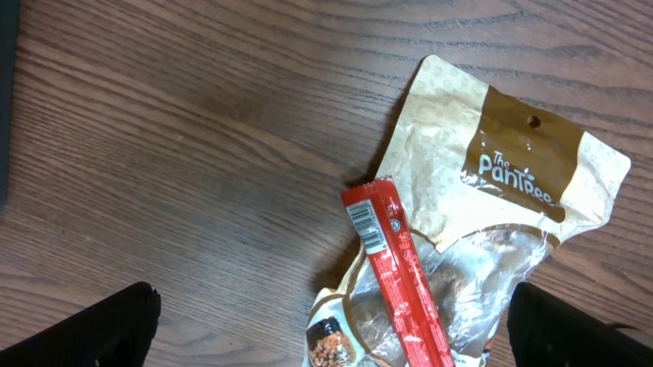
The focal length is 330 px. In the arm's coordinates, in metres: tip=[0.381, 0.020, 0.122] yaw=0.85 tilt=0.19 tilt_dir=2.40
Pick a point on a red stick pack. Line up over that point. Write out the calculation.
Red stick pack: at (374, 209)
Where the gripper would land: (325, 185)
Offset right in the picture: about 0.030 m
Offset up in the picture: about -0.010 m
Picture right, in the arm's axes = (cos(yaw), sin(yaw)) = (cos(0.85), sin(0.85)) = (0.660, 0.751)
Picture up, in the arm's axes = (-sin(yaw), cos(yaw)) = (-0.751, 0.660)
Move = offset right * picture right + offset up * picture up = 0.030 * (0.660, 0.751) + (-0.010) * (-0.751, 0.660) = (0.027, 0.016) m
Goal = tip + move = (0.381, 0.020) + (0.027, 0.016) = (0.408, 0.036) m
Length of the move = sqrt(0.027^2 + 0.016^2) = 0.031 m
Lined up before the move (within 0.02 m)? 0.031 >= 0.02, so no
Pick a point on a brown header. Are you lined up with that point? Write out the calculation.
Brown header: at (522, 149)
Where the gripper would land: (325, 185)
Offset right in the picture: about 0.116 m
Offset up in the picture: about 0.029 m
Picture right, in the arm's axes = (cos(yaw), sin(yaw)) = (cos(0.85), sin(0.85)) = (0.660, 0.751)
Picture up, in the arm's axes = (-sin(yaw), cos(yaw)) = (-0.751, 0.660)
Move = offset right * picture right + offset up * picture up = 0.116 * (0.660, 0.751) + 0.029 * (-0.751, 0.660) = (0.055, 0.106) m
Goal = tip + move = (0.381, 0.020) + (0.055, 0.106) = (0.436, 0.126) m
Length of the move = sqrt(0.055^2 + 0.106^2) = 0.119 m
Lined up (within 0.02 m)? 0.119 >= 0.02, so no
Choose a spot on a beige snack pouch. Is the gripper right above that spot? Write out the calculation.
Beige snack pouch: at (508, 178)
Where the gripper would land: (325, 185)
Offset right in the picture: about 0.106 m
Offset up in the picture: about 0.012 m
Picture right, in the arm's axes = (cos(yaw), sin(yaw)) = (cos(0.85), sin(0.85)) = (0.660, 0.751)
Picture up, in the arm's axes = (-sin(yaw), cos(yaw)) = (-0.751, 0.660)
Move = offset right * picture right + offset up * picture up = 0.106 * (0.660, 0.751) + 0.012 * (-0.751, 0.660) = (0.061, 0.088) m
Goal = tip + move = (0.381, 0.020) + (0.061, 0.088) = (0.442, 0.108) m
Length of the move = sqrt(0.061^2 + 0.088^2) = 0.107 m
Lined up (within 0.02 m)? 0.107 >= 0.02, so no
